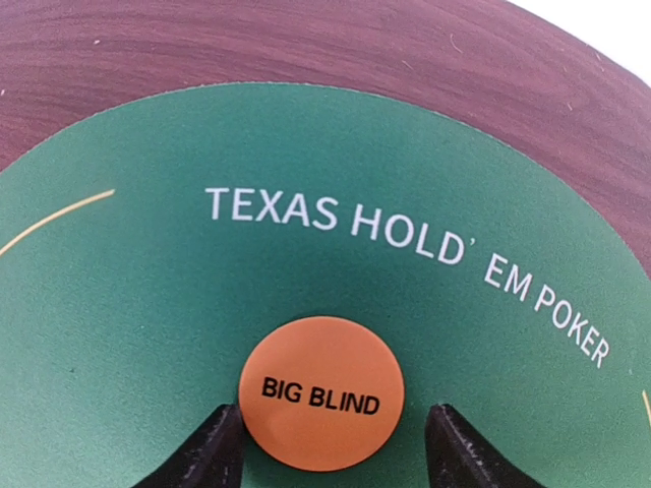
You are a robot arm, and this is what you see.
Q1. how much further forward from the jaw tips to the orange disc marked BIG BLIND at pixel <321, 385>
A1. Approx. 6 millimeters.

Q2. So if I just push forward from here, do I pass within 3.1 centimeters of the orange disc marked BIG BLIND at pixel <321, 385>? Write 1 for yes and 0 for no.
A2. 1

